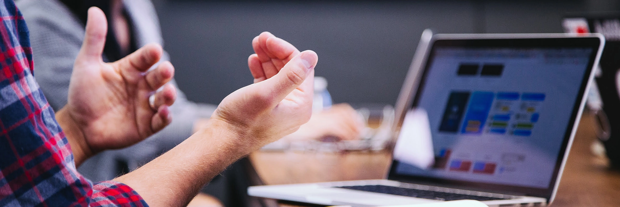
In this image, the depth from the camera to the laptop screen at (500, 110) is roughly 0.836 meters.
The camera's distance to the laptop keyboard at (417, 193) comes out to 0.788 meters.
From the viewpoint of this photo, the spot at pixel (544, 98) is 0.807 meters away.
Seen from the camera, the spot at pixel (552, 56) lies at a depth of 0.828 meters.
